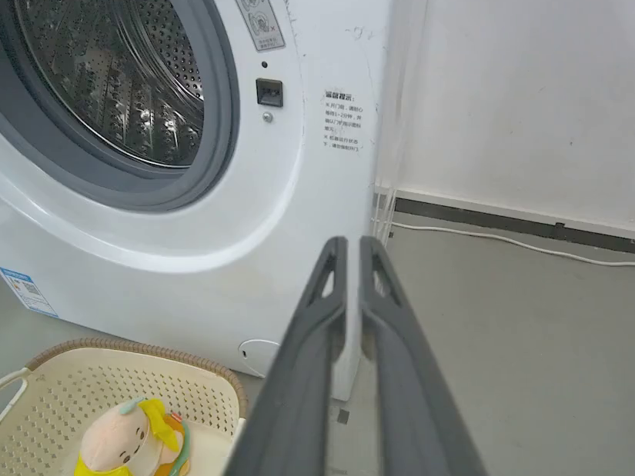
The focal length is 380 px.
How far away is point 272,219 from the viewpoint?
1.267 ft

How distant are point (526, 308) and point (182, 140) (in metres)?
0.699

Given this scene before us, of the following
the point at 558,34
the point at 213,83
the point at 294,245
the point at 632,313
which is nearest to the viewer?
the point at 213,83

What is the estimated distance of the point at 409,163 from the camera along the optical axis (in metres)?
0.865

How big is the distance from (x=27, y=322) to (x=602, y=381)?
1046 mm

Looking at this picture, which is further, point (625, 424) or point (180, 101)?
point (625, 424)

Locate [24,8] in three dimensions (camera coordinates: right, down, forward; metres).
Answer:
(-0.341, -0.267, 0.433)

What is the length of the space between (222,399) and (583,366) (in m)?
0.613

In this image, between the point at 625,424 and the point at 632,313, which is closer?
the point at 625,424

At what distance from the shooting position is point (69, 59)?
470 millimetres

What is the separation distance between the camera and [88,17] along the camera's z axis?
434mm

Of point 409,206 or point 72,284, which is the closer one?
point 72,284

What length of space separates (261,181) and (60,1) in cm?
32.2

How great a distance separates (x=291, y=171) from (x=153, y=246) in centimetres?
25.0

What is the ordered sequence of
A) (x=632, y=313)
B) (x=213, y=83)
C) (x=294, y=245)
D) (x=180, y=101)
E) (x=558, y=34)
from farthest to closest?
(x=632, y=313) → (x=558, y=34) → (x=180, y=101) → (x=294, y=245) → (x=213, y=83)

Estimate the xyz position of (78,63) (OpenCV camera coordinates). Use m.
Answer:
(-0.300, -0.219, 0.473)

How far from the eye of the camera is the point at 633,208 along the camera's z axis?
772mm

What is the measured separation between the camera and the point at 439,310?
2.425ft

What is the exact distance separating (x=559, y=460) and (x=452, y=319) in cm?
27.2

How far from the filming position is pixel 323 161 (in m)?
0.318

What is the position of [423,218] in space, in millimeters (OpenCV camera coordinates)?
(271, -53, 942)

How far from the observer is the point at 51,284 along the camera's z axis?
2.022 ft

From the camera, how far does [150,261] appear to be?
1.659ft
